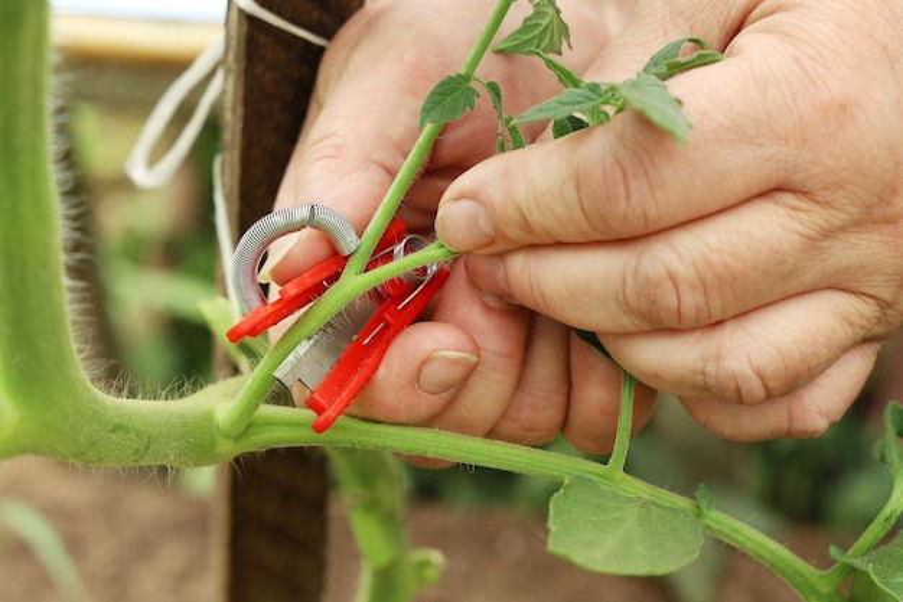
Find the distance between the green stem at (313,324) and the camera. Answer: Approximately 33.5 cm.
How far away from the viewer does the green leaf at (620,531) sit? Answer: Approximately 31.2 cm.
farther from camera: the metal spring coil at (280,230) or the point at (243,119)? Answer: The point at (243,119).
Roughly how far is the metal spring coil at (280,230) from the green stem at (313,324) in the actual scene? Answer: Approximately 2.0 cm.
